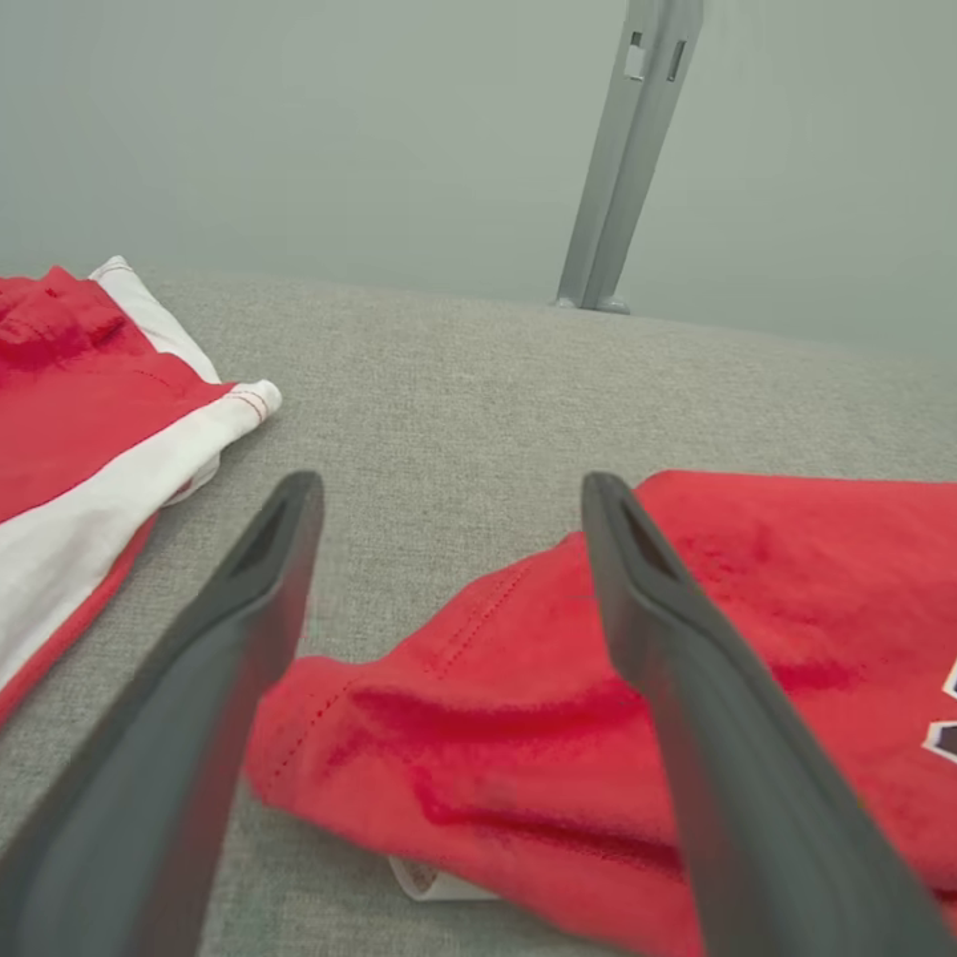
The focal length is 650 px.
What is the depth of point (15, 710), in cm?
16.8
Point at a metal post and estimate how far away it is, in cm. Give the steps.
Position in the image: (618, 174)
Endpoints: (594, 143), (656, 159)
Apparent span = sqrt((656 - 594)**2 + (159 - 143)**2) = 64 px
Actual span ~ 6.8 cm
Depth = focal length * actual span / apparent span = 650 * 6.8 / 64 = 69.1 cm
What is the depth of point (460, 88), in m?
0.612
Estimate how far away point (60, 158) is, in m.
0.641
